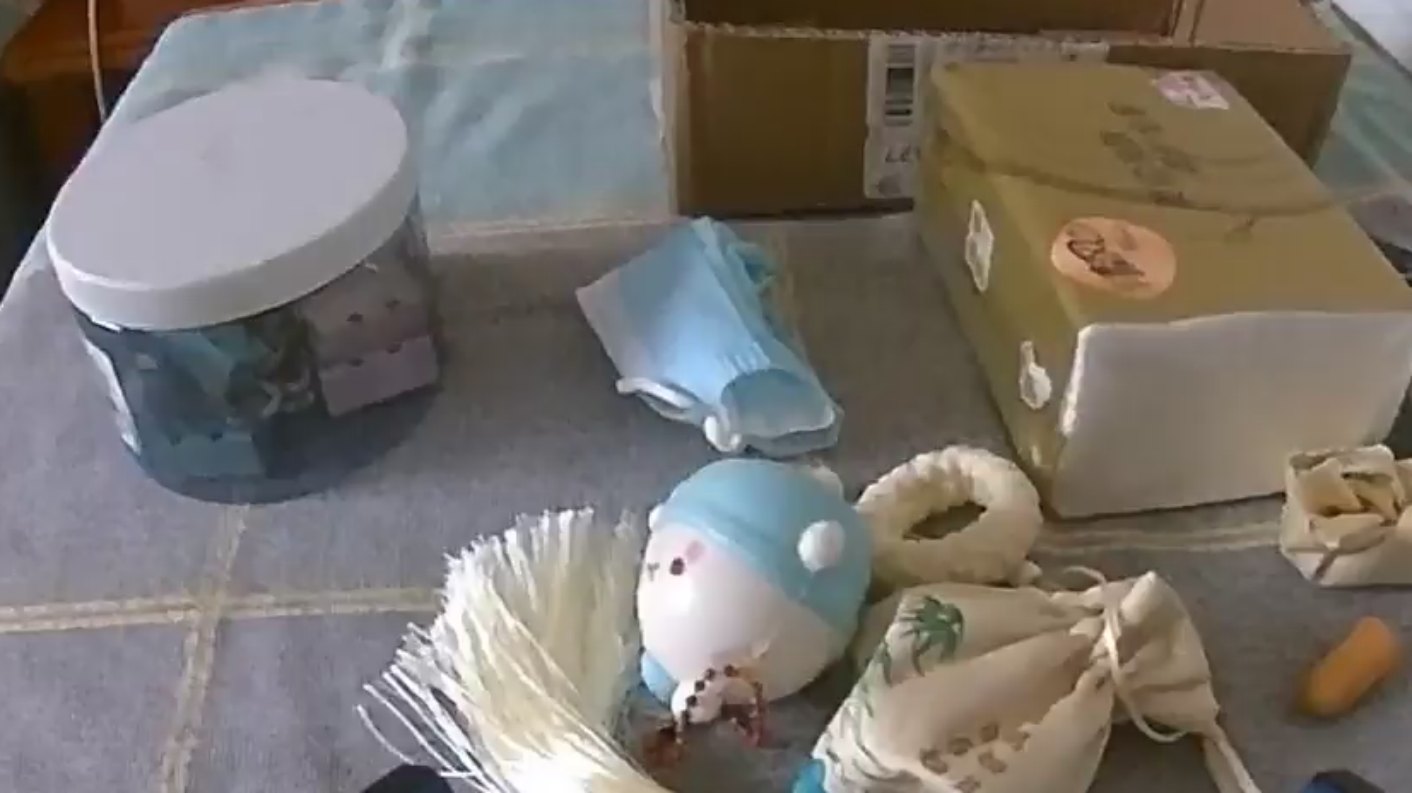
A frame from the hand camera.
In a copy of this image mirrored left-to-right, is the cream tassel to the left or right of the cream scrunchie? right
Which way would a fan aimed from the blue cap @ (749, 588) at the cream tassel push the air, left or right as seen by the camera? left
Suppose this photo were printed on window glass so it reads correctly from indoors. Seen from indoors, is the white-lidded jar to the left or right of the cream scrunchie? left
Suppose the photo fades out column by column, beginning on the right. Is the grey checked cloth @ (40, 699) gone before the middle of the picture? no
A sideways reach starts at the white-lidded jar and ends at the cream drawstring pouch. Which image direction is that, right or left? right
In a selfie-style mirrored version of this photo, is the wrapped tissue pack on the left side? yes
